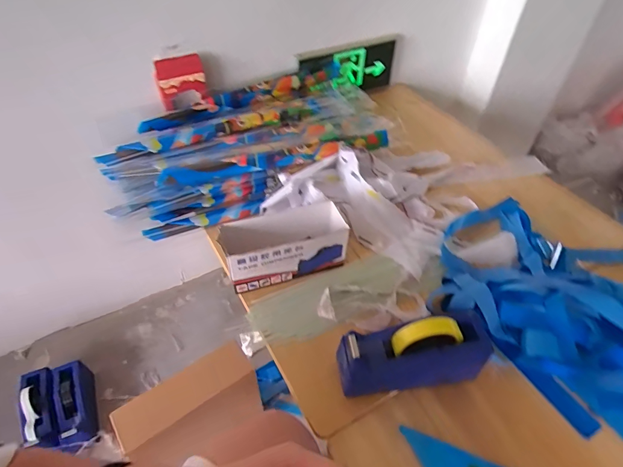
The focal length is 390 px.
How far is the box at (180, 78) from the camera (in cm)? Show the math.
Opposite edges: (158, 58), (171, 110)
True span: about 12.0 cm
Span in the image = sqrt((171 - 158)^2 + (110 - 58)^2) = 54 px
Distance = focal length * true span / span in the image = 390 * 12.0 / 54 = 86.7 cm
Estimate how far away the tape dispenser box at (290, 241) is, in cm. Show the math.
Opposite edges: (226, 260), (349, 230)
True span: about 22.8 cm
Span in the image = sqrt((349 - 226)^2 + (260 - 230)^2) = 127 px
Distance = focal length * true span / span in the image = 390 * 22.8 / 127 = 70.0 cm
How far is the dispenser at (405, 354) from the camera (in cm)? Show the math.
Opposite edges: (337, 366), (491, 342)
True span: about 22.2 cm
Span in the image = sqrt((491 - 337)^2 + (366 - 342)^2) = 156 px
Distance = focal length * true span / span in the image = 390 * 22.2 / 156 = 55.5 cm
